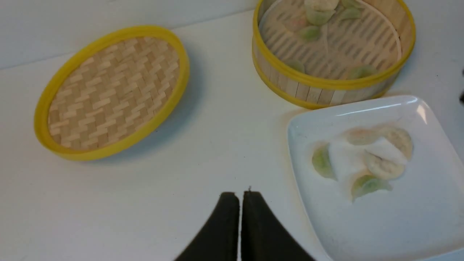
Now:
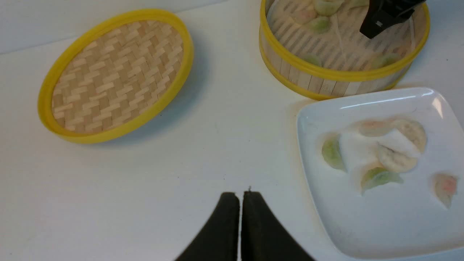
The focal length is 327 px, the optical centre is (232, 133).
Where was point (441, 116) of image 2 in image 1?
[426, 123]
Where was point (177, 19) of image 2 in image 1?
[169, 35]
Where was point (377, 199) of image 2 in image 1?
[366, 206]
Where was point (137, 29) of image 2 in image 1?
[134, 46]
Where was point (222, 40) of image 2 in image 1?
[214, 53]
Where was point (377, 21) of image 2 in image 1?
moved
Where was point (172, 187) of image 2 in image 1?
[168, 199]
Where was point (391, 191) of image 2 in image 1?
[380, 198]
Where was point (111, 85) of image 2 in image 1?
[108, 101]
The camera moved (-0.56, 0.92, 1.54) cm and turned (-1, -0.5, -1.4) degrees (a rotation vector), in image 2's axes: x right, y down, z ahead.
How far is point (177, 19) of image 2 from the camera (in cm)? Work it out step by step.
Match in image 1: (169, 35)
Lens distortion: small
Without the rotation = (169, 35) rotated by (1, 0.5, 1.4) degrees = (174, 27)
Shift in y = 27 - 19 = 8 px, too small to triangulate
Depth ~ 51.4 cm
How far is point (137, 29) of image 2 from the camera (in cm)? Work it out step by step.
Match in image 1: (134, 46)
Lens distortion: small
Without the rotation = (134, 46) rotated by (1, 0.5, 1.4) degrees = (139, 38)
Shift in y = 38 - 29 = 9 px, too small to triangulate
Depth ~ 55.6 cm
